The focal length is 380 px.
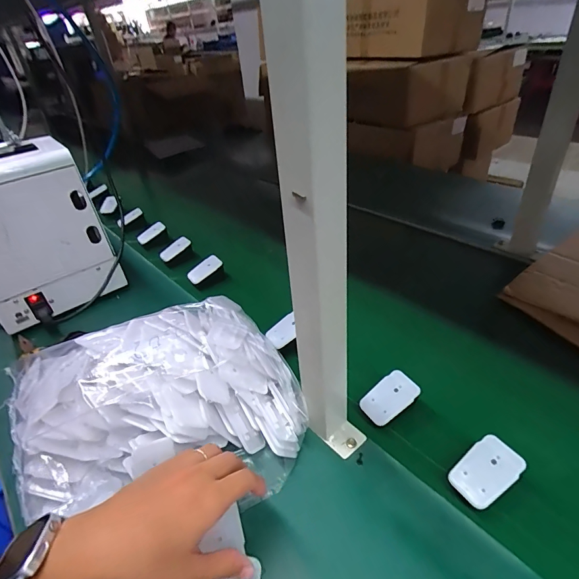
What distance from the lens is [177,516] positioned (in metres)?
0.28

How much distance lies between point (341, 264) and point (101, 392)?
30.3 centimetres

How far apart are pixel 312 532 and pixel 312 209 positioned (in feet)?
1.02

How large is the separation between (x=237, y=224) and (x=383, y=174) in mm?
626

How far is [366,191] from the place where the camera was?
4.362ft

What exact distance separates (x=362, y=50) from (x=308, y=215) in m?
1.33

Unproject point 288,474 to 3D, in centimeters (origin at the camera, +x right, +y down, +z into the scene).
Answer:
(-0.1, 20.4, 41.7)

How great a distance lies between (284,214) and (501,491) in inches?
13.13

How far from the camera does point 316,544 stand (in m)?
0.36

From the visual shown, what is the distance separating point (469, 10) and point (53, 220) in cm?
148.0

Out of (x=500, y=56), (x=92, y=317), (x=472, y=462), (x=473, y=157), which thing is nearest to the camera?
(x=472, y=462)

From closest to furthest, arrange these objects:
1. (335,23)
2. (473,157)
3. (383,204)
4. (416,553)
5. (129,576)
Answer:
(335,23) < (129,576) < (416,553) < (383,204) < (473,157)

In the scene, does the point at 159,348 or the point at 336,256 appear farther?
the point at 159,348

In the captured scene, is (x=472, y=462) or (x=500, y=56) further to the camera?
(x=500, y=56)

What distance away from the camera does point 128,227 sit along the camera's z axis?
3.312 ft

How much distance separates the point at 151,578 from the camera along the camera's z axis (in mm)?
267

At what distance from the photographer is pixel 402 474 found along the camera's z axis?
16.14 inches

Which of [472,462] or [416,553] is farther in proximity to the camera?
[472,462]

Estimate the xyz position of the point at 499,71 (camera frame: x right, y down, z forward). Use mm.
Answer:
(852, -887, 1540)

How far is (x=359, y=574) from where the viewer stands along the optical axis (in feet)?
1.11

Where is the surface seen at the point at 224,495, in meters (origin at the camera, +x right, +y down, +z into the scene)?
(-0.053, 0.169, 0.310)

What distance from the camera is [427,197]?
1245 millimetres

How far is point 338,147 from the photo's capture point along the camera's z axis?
267 millimetres
